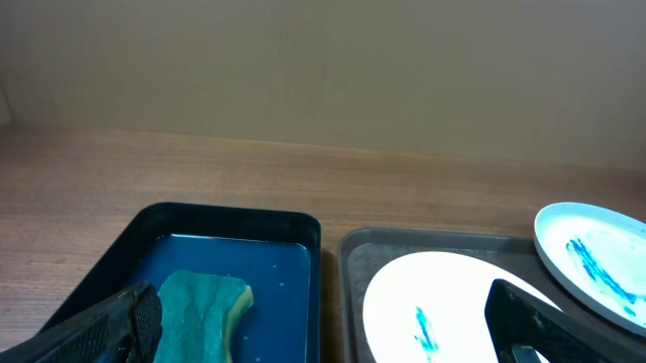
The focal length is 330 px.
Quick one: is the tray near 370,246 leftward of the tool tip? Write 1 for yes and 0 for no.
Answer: 0
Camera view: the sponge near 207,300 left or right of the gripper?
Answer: left
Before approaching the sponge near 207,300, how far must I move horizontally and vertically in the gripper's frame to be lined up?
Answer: 3.5 inches left, 4.8 inches down
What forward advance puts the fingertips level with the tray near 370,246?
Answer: around 9.2 inches
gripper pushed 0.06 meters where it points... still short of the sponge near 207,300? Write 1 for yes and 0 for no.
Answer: 1
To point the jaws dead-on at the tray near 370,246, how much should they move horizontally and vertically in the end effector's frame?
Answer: 2.1 inches right, 6.2 inches down
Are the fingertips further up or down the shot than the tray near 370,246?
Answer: down
